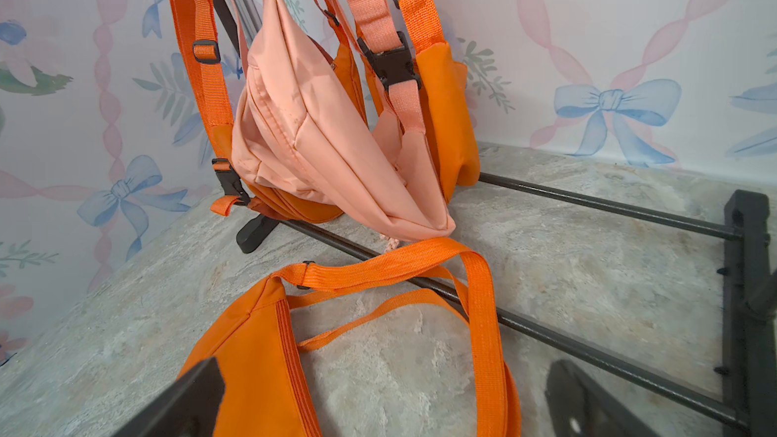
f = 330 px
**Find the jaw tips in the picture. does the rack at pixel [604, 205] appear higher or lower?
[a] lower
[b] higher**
[b]

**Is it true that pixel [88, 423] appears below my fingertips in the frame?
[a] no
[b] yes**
[b]

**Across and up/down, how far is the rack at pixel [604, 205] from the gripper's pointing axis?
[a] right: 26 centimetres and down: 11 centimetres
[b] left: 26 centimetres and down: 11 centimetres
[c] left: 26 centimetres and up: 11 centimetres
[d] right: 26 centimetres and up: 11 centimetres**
[a]

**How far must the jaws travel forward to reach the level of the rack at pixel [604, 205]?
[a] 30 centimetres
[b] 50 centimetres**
[a]

